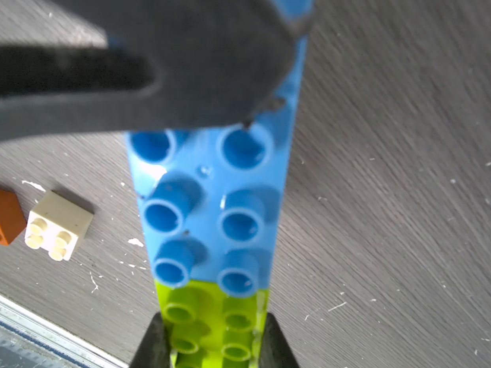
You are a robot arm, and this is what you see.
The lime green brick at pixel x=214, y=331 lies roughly 1.7 cm from the fingertips.
